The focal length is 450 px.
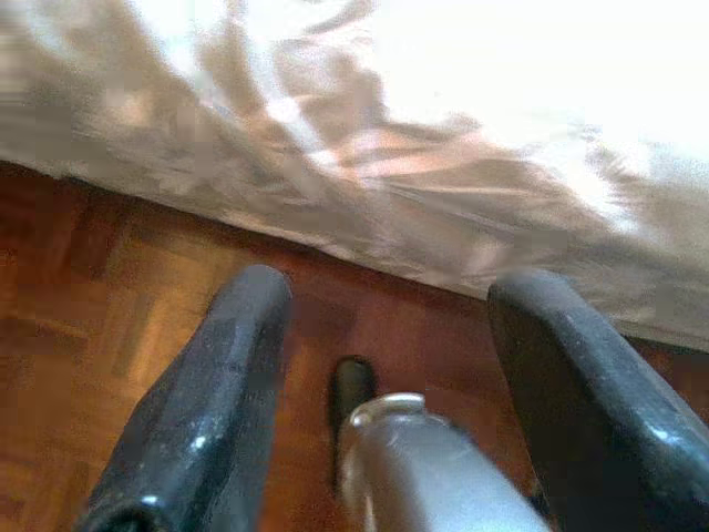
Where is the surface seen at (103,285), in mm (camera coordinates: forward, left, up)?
(693, 385, -32)

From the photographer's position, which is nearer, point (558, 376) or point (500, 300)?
point (558, 376)

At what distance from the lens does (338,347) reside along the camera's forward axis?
695 millimetres

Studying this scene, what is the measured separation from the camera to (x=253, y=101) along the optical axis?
0.296 meters

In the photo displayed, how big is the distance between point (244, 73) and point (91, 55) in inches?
4.01

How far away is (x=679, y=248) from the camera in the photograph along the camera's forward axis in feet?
0.993

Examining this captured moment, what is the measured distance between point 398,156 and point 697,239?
0.210 metres

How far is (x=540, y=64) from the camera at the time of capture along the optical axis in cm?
29.1

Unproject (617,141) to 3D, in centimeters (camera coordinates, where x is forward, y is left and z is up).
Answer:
(28.9, -17.3, 8.0)

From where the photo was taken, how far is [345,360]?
2.253 ft

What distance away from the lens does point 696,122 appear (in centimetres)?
28.9

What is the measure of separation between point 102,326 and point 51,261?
0.133 metres

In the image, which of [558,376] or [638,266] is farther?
[638,266]

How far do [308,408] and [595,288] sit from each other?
454 millimetres

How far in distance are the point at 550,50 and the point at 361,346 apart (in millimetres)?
499

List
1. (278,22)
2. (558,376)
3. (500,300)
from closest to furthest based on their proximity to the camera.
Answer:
(558,376) → (500,300) → (278,22)

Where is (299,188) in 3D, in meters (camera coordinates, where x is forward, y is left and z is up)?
(0.324, 0.038, 0.055)

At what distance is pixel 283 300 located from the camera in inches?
3.73

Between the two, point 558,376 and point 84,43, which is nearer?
point 558,376

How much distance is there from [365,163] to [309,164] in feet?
0.127

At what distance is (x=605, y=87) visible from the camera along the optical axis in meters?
0.290

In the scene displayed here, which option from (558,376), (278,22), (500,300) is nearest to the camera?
(558,376)

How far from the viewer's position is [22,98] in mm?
320
